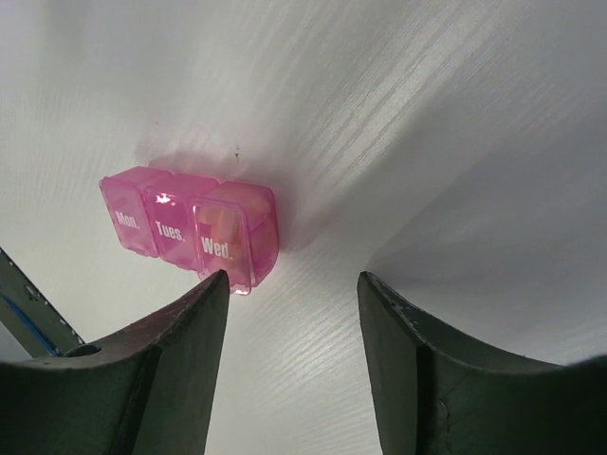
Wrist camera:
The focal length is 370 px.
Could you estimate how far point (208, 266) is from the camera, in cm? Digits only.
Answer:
15.3
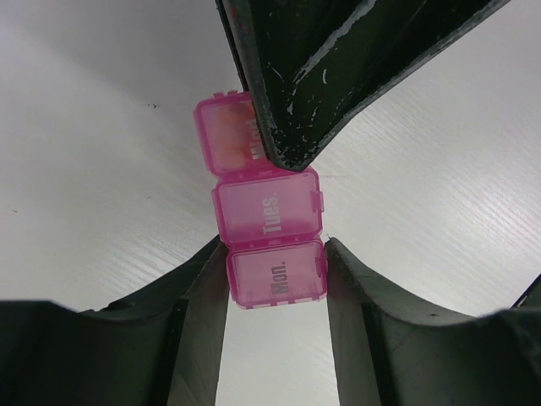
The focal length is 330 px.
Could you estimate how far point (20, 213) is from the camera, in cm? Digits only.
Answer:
16.5
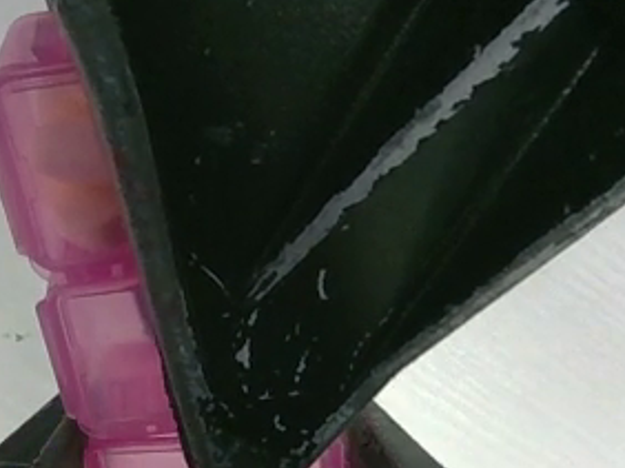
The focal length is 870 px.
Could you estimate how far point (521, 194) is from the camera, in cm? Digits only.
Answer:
8.9
